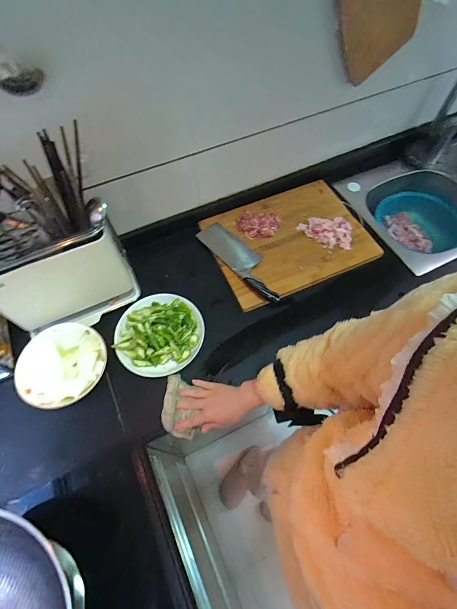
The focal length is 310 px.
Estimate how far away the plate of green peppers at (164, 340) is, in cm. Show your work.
Opposite edges: (113, 337), (204, 336)
Actual span ≈ 20.5 cm
Apparent span = sqrt((204 - 113)^2 + (337 - 336)^2) = 91 px
Depth = focal length * actual span / apparent span = 310 * 20.5 / 91 = 69.8 cm
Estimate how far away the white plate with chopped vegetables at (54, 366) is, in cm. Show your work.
Opposite edges: (15, 366), (106, 366)
Actual span ≈ 19.0 cm
Apparent span = 106 - 15 = 91 px
Depth = focal length * actual span / apparent span = 310 * 19.0 / 91 = 64.7 cm
